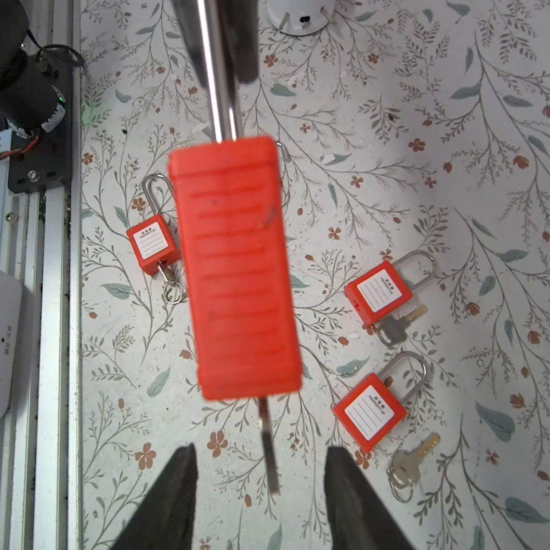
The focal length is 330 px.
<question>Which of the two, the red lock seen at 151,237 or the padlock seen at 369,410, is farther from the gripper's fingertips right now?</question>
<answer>the red lock</answer>
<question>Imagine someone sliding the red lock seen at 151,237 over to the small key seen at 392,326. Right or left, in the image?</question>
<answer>right</answer>
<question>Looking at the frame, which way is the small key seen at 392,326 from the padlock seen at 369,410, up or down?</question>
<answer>up</answer>
